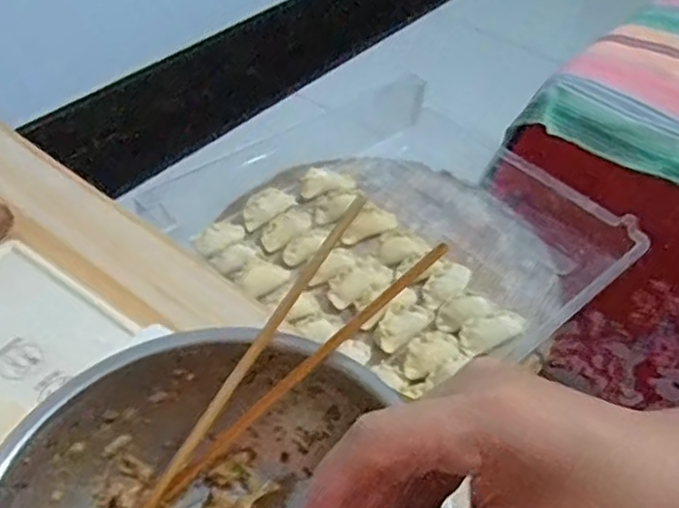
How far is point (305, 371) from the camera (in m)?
0.405
